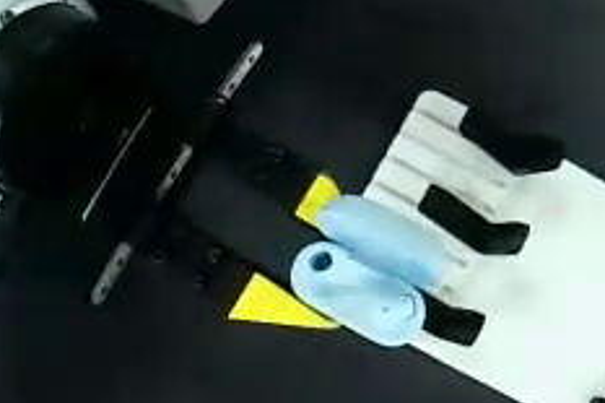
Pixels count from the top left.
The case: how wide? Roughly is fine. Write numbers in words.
Twenty-two millimetres
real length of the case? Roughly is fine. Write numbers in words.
Fifty-one millimetres
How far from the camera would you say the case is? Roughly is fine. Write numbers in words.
One hundred eighty-seven millimetres
